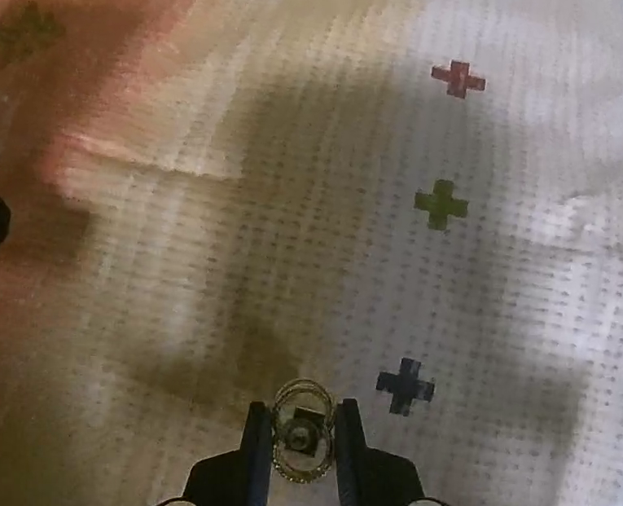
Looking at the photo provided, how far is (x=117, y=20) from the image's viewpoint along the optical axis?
0.191 metres

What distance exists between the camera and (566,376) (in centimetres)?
12.9

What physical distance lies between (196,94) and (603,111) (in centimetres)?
15.4

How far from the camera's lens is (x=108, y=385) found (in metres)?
0.137

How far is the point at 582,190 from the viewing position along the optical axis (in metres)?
0.151

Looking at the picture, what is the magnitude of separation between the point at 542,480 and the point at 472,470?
2.2 centimetres

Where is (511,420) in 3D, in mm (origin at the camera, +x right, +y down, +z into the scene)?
(57, 46, 127)

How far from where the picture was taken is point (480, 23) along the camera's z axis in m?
0.182

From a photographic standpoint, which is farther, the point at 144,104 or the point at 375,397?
the point at 144,104

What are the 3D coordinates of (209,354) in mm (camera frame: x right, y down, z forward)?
(-29, 29, 140)

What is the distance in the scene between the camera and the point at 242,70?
0.176 metres

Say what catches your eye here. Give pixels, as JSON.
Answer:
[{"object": "ornate ring", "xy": [303, 440]}]

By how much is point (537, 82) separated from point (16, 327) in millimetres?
205

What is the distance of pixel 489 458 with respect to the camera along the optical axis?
0.124 m

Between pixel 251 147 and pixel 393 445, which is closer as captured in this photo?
pixel 393 445

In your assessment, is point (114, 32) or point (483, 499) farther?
point (114, 32)

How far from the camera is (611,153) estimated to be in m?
0.157

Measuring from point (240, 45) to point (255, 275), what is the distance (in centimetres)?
9.4
